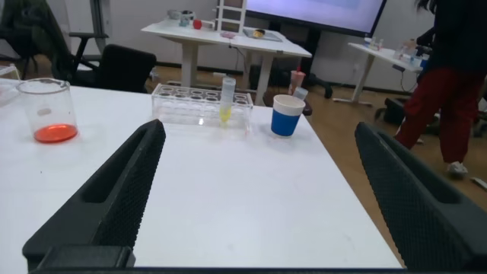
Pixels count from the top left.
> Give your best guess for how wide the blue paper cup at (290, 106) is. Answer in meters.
roughly 0.063 meters
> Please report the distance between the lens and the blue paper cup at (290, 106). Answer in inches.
Maybe 22.4 inches.
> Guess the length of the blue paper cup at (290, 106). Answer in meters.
It comes to about 0.100 meters.
